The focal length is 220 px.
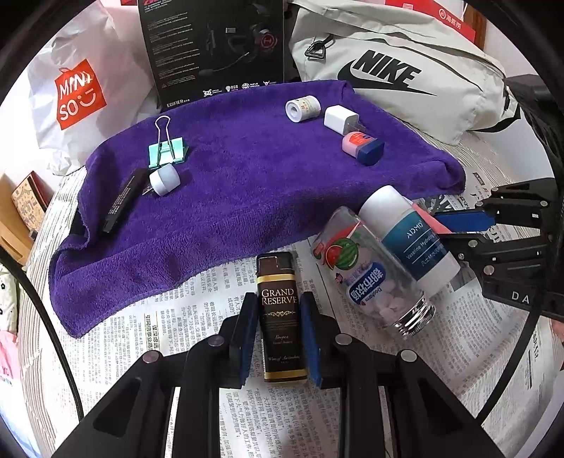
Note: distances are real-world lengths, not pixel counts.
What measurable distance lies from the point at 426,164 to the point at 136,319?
0.815ft

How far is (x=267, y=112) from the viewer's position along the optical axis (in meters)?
0.237

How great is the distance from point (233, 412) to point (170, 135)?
28.0 centimetres

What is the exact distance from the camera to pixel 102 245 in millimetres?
137

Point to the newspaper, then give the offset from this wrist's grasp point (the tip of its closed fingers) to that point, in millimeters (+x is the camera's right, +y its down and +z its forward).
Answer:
[169,328], offset (-69, 19, -13)

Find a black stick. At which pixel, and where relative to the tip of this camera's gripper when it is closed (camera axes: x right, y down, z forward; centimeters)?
(120, 201), offset (-14.4, -7.4, 2.5)

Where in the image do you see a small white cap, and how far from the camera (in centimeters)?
(164, 180), 15.7 centimeters

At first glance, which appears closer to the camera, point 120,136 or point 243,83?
point 120,136

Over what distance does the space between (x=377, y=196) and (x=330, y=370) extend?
109 millimetres

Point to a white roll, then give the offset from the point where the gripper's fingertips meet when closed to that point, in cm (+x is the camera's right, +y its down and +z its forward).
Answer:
(301, 107), offset (2.6, -18.7, 7.6)

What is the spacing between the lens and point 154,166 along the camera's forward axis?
18.8 cm

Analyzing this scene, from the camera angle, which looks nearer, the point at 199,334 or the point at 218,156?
the point at 199,334

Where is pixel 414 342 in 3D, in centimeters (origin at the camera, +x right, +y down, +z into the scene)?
(8.6, 6.2, 10.7)

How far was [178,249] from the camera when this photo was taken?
11.2 centimetres

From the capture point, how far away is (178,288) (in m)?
0.131

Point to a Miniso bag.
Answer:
[78,95]

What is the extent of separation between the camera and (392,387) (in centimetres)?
5.9

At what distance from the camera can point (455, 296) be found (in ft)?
0.393

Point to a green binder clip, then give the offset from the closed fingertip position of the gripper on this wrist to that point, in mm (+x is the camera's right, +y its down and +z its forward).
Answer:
[166, 150], offset (-116, -132, 55)

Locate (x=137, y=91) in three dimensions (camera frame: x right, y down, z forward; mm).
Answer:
(-215, -233, 212)

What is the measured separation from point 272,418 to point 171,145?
0.240 meters

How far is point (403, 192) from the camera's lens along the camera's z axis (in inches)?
5.65

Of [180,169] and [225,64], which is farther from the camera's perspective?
[225,64]
